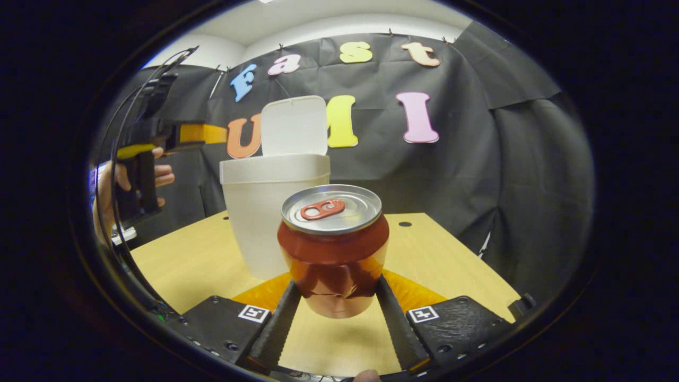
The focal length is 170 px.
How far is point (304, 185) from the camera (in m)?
0.259
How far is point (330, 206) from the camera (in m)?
0.090
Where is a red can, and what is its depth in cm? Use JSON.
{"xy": [333, 229], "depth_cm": 7.3}
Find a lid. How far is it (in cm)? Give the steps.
Pixel: (331, 208)
Opposite edges: (281, 209), (381, 209)
Size in the image = 381 - 281 = 100 px
Actual size ≈ 5.3 cm
Distance from the camera = focal length × actual size / size in the image = 170 × 5.3 / 100 = 9.0 cm
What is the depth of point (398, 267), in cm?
36.2
